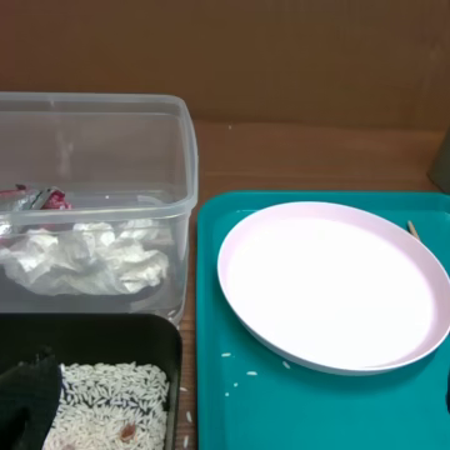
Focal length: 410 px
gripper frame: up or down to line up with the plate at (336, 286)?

down

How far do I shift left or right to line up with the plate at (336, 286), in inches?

right 2.6 inches

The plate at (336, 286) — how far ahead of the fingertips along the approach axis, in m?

approximately 0.207 meters

